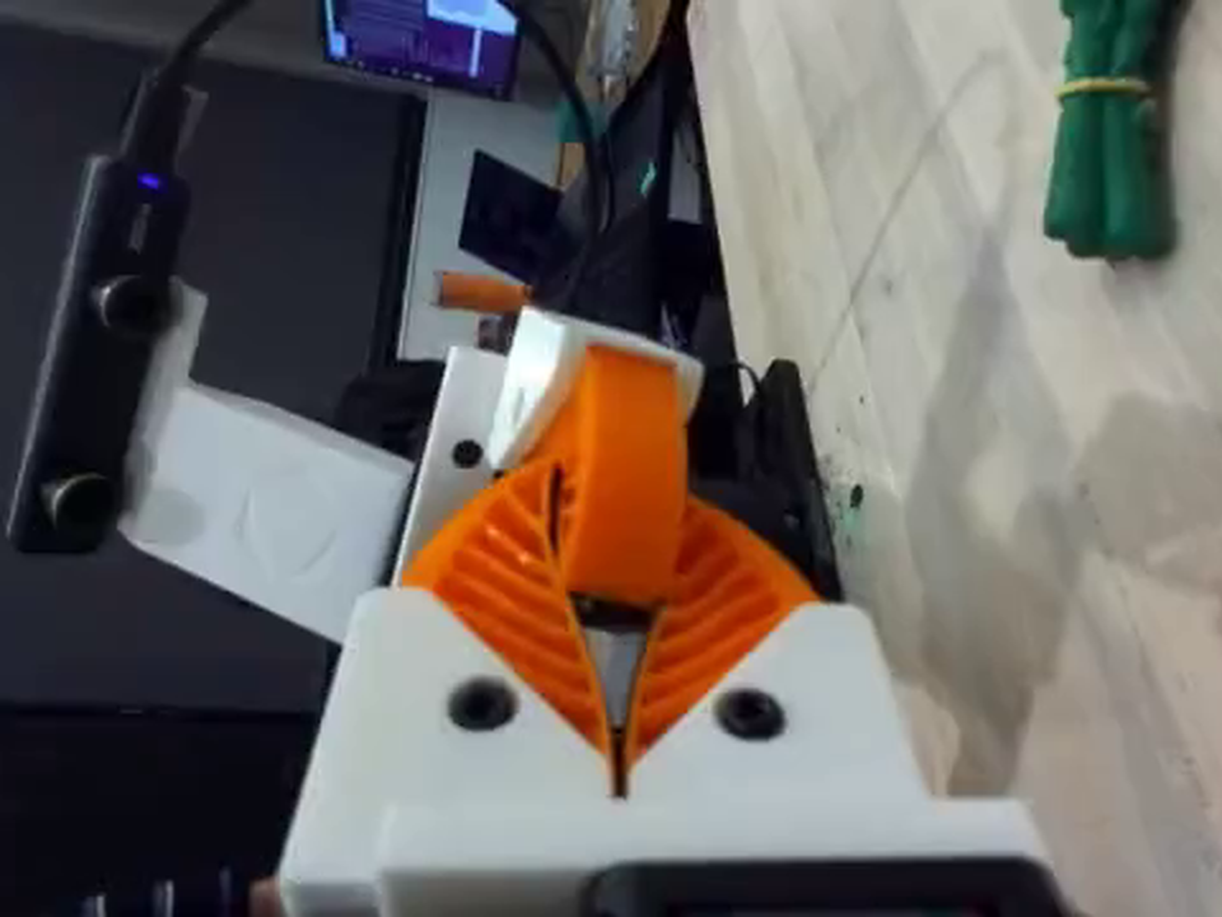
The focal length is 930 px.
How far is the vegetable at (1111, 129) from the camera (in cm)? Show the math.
Actual span: about 2.8 cm
Opposite edges: (1058, 129), (1165, 130)
Apparent span = sqrt((1165 - 1058)^2 + (130 - 129)^2) = 107 px
Distance from the camera = focal length * actual span / apparent span = 930 * 2.8 / 107 = 24.3 cm
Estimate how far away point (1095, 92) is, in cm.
25.8
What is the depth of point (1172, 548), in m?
0.242
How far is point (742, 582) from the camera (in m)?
0.138
